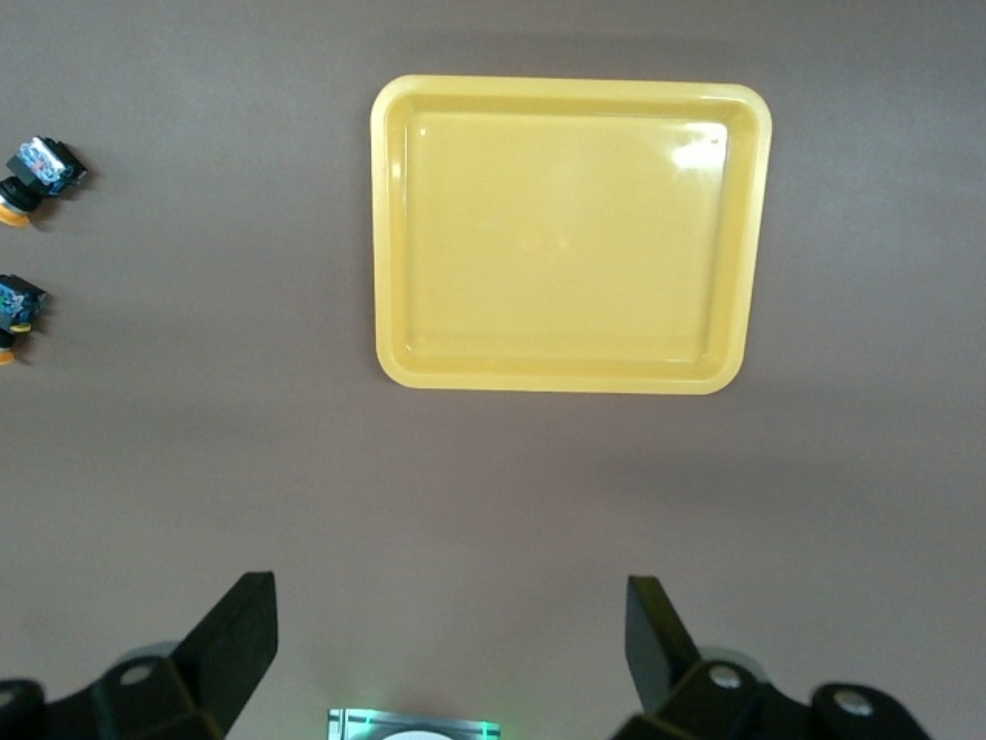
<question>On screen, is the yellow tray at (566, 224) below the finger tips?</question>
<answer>no</answer>
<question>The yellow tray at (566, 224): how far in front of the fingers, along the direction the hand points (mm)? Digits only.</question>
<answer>392</answer>
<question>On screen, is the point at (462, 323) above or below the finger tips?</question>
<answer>above</answer>
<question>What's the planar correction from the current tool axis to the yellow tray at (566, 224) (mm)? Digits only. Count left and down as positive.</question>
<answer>(-77, -149)</answer>
